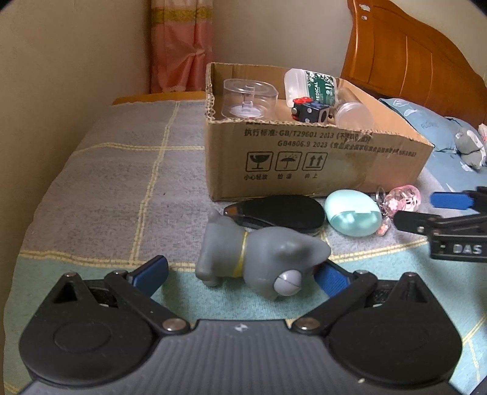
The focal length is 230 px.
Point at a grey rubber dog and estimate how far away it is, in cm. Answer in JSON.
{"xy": [262, 258], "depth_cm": 10.9}
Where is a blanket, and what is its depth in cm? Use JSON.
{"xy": [116, 194], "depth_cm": 19.0}
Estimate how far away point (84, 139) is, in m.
0.250
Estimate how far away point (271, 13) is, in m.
0.796
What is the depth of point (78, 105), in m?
0.305
